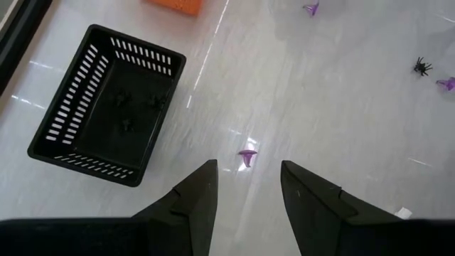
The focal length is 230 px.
<question>The black spider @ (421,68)'s position minus the fingertip position, in camera axes x right, y down, z forward, units of inches: what is it?</question>
<answer>[12.1, -4.8, 10.6]</answer>
